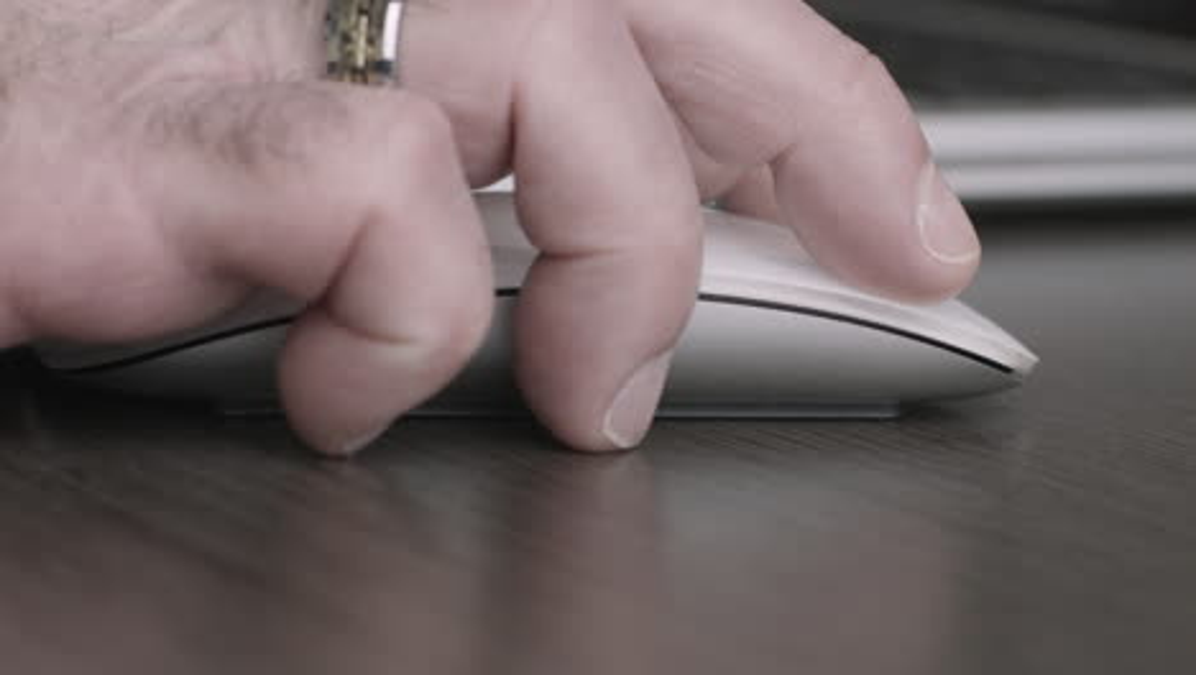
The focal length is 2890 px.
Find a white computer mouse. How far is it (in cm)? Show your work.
Pixel: (714, 372)
Edge pixels: (39, 349), (1013, 341)
Apparent size = √((1013 − 39)² + (349 − 341)²) = 974 px
Actual size ≈ 11.0 cm
Depth = focal length × actual size ÷ apparent size = 2890 × 11.0 ÷ 974 = 32.6 cm
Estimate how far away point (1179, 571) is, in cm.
26.2
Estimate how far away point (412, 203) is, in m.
0.278
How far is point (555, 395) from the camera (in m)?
0.307
